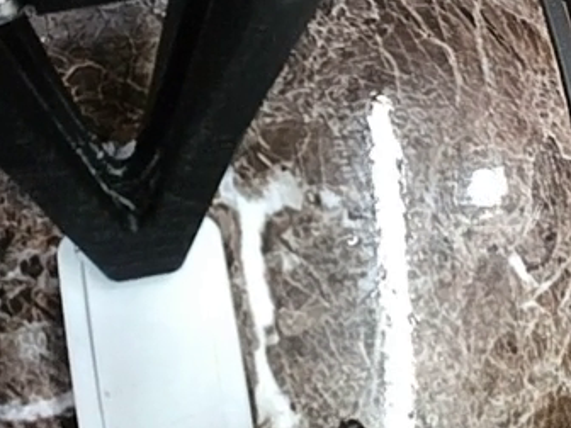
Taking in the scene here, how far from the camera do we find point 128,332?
0.373 ft

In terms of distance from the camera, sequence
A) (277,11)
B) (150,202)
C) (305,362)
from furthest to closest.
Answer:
(305,362), (150,202), (277,11)

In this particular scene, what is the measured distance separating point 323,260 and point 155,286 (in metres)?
0.05

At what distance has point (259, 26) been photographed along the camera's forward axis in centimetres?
7.6

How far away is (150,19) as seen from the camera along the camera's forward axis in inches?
5.99

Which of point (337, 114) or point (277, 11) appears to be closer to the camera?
point (277, 11)

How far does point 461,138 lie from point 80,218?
0.11 meters

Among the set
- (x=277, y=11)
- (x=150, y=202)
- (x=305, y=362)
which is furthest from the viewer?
(x=305, y=362)

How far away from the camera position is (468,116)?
0.522ft

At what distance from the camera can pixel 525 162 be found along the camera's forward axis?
15.9 cm

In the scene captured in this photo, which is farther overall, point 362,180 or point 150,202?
point 362,180

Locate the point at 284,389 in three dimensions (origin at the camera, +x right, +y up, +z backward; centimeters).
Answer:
(0.1, -4.2, -13.7)

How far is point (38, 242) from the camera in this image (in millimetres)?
136

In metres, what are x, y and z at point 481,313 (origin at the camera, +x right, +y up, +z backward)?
(0.052, -0.027, -0.147)

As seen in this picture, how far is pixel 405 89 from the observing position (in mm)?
158

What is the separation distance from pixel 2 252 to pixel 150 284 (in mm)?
46

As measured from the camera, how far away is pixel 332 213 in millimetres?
148

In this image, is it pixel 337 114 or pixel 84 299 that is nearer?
pixel 84 299

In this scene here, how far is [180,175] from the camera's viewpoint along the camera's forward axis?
9.7 centimetres

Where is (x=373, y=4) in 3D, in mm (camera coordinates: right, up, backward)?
(27, 61, -163)

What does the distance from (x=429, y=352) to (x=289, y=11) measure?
99mm

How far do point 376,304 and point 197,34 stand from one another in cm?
8.8

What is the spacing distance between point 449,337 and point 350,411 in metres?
0.03
